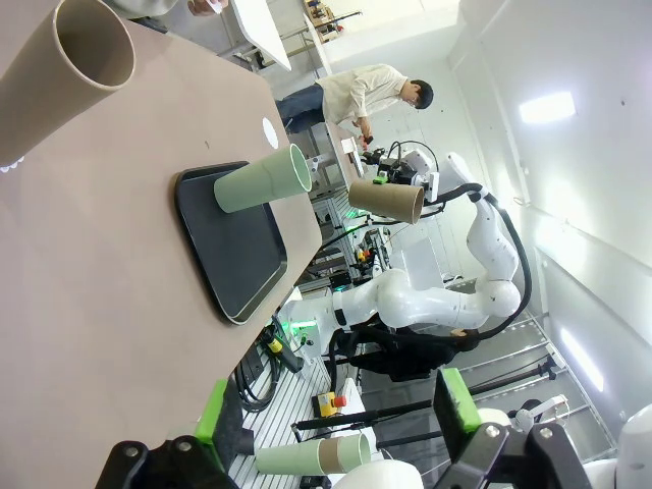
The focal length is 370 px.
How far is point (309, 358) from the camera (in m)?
1.158
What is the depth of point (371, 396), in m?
4.049
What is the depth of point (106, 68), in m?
0.240
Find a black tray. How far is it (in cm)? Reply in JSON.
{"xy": [238, 249], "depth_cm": 66.7}
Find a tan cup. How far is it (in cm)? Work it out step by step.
Location: (399, 203)
Opposite edges: (384, 216), (387, 184)
Size in the image = √((387 - 384)² + (216 - 184)²) = 32 px
Actual size ≈ 7.2 cm
Depth = focal length × actual size / size in the image = 370 × 7.2 / 32 = 83.2 cm
